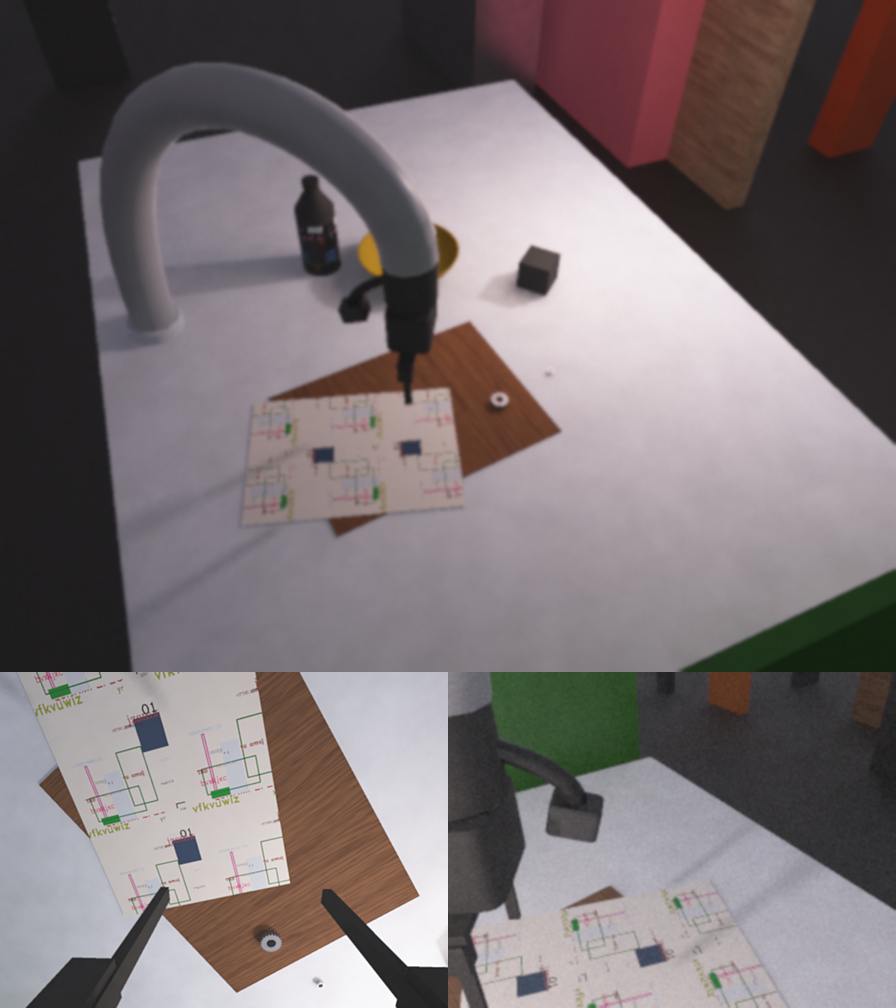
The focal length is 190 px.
From the camera, how far is the gear at 272,945? Answer in centimetres. No need to be exact. Answer: 25
How far would I have to move to get from the gear at 272,945 to the nut at 320,984 in a straight line? Answer in centimetres. No need to be exact. Answer: 10
The spot at pixel 143,759 to the spot at pixel 11,697, how far? Answer in centimetres. No need to be exact. Answer: 13
Looking at this photo, is the spot at pixel 350,730 farther from the camera than the nut at 320,984? Answer: No.
